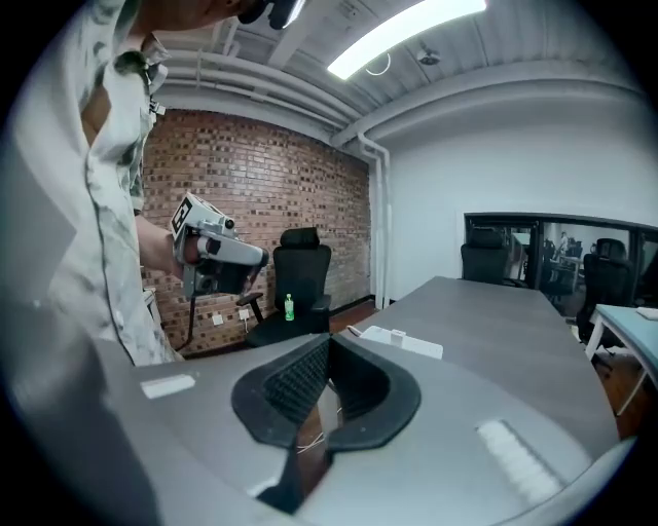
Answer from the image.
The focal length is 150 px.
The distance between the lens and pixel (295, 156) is 1.55 m.
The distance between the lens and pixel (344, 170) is 2.03 m.
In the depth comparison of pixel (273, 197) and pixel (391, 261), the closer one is pixel (273, 197).
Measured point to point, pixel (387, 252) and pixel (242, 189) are 1.83 m apart.
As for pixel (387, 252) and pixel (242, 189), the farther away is pixel (387, 252).
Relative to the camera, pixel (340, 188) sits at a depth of 2.00 m.
